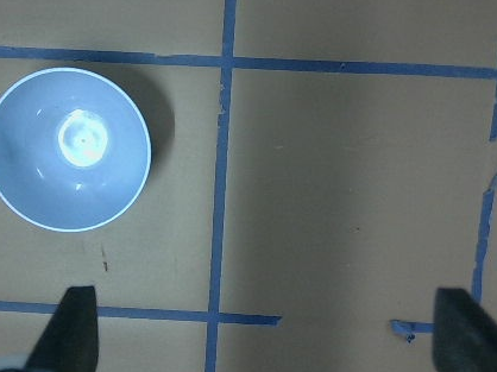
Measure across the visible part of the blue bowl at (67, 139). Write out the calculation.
True size ≈ 13.5 cm
Edge pixels: (67, 68), (67, 231)
Apparent size = 231 - 68 = 163 px
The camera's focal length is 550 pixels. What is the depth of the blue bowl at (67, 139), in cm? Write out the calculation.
Distance = focal length × true size / apparent size = 550 × 13.5 / 163 = 45.6 cm
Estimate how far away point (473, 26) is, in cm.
47.5
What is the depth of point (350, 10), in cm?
47.7
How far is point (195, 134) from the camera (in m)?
0.499
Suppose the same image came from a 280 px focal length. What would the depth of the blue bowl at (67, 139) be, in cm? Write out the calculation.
Distance = focal length × true size / apparent size = 280 × 13.5 / 163 = 23.2 cm
